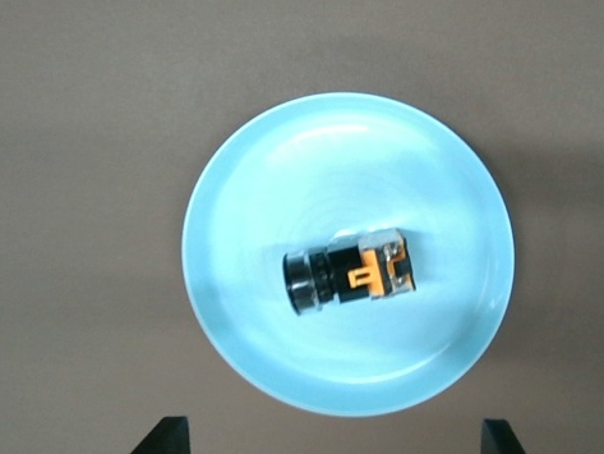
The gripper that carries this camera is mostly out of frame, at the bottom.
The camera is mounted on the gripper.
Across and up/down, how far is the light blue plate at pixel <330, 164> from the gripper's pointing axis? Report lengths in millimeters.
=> To center the light blue plate at pixel <330, 164> on the tool axis, the gripper moves 10 millimeters left and 104 millimeters up.
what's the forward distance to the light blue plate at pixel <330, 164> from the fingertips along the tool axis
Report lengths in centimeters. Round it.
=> The forward offset of the light blue plate at pixel <330, 164> from the gripper's fingertips along the tool axis is 12 centimeters.
